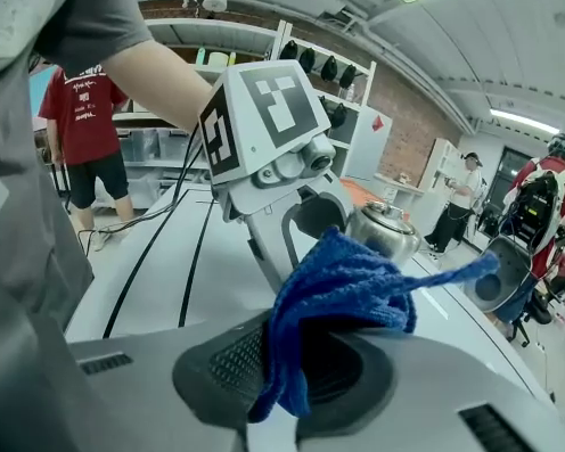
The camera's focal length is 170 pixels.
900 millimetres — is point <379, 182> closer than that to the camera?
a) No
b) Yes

a

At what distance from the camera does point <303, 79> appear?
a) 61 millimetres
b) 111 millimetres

b

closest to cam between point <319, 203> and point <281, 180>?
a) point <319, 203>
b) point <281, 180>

b

